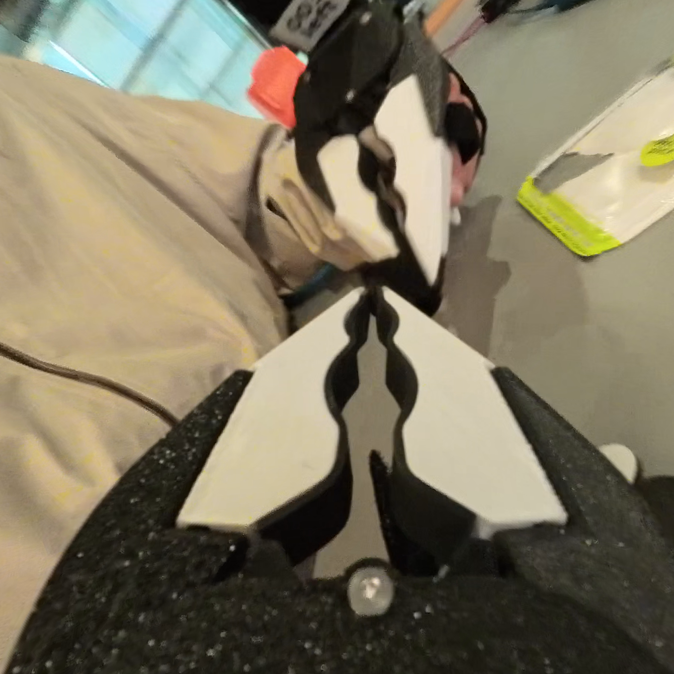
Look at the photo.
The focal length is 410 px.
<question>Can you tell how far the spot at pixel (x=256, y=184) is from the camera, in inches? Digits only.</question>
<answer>16.9</answer>
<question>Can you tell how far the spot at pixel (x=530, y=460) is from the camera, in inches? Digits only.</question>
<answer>2.8</answer>
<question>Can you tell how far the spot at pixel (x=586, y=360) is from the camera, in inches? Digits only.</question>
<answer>7.0</answer>
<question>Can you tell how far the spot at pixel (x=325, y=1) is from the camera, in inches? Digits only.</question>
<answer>8.0</answer>
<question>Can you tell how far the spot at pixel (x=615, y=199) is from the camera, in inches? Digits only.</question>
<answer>8.4</answer>
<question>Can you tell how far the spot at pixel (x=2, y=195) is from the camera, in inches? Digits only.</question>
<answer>11.3</answer>
